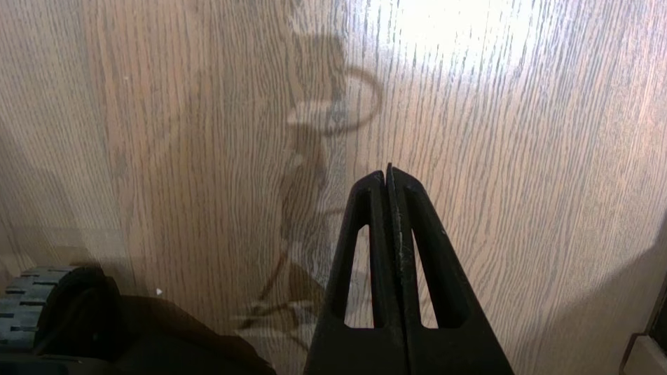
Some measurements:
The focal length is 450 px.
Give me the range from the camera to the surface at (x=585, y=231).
Approximately 48.7 cm.
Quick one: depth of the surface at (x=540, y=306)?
The surface at (x=540, y=306) sits about 52.6 cm away.
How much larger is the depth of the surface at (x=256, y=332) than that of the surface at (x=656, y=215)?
by 8.2 cm
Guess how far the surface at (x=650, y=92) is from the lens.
It's about 42.7 cm away.
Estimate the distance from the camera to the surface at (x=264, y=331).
55.6 cm, roughly.
